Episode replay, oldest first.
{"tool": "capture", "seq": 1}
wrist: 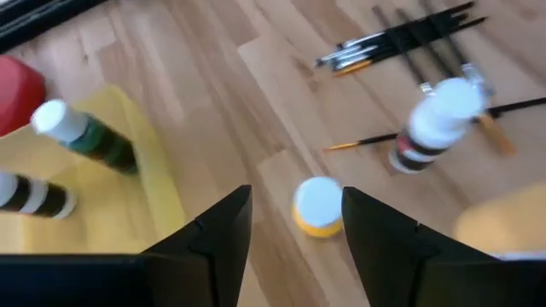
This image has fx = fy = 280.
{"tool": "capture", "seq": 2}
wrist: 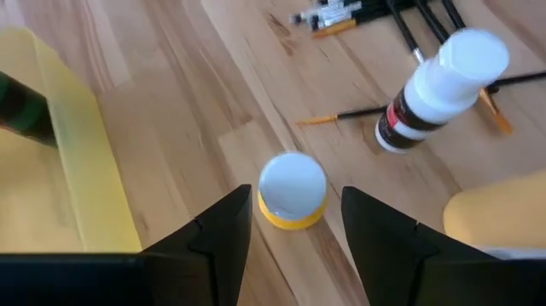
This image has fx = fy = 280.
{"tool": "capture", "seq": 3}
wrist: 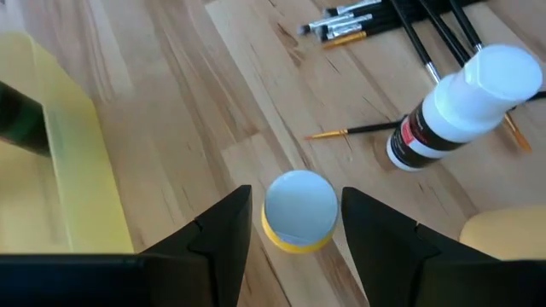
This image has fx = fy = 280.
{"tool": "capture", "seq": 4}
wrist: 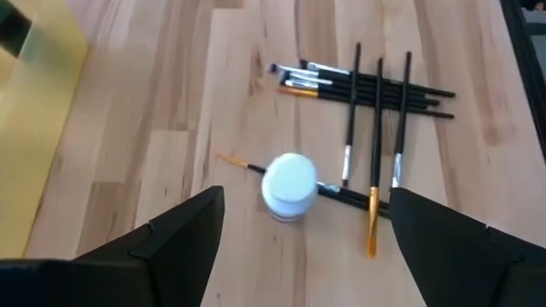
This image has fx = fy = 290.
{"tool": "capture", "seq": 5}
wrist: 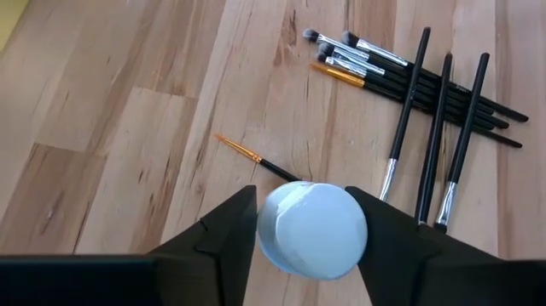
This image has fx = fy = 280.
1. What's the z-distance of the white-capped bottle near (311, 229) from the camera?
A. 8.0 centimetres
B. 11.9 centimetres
A
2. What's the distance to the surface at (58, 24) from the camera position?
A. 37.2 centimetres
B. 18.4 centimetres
B
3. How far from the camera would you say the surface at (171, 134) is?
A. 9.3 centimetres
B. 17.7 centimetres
B
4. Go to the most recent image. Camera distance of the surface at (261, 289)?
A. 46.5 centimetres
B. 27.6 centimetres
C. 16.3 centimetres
C
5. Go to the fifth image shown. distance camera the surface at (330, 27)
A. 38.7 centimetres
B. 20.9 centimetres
B
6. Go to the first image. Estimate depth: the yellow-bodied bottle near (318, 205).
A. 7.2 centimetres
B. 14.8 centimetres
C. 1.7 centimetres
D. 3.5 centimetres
B
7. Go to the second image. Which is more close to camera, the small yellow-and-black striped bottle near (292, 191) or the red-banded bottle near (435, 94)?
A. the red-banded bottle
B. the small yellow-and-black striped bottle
B
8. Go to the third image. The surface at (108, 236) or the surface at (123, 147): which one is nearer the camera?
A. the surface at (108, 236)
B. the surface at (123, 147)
A
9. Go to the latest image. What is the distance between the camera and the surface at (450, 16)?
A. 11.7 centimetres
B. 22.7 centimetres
B
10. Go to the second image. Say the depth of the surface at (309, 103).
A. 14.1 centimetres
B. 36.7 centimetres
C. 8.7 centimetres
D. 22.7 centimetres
D
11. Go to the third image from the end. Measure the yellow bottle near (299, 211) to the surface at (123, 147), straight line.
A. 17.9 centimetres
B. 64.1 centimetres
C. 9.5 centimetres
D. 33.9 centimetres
A
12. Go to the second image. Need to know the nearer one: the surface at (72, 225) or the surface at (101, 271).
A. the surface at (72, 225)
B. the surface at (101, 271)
B
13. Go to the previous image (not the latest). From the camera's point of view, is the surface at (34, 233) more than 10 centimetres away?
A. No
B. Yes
B
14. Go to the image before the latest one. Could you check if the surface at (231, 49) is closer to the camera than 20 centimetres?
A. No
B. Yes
A
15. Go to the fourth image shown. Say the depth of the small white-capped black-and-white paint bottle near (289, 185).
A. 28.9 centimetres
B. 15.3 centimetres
B
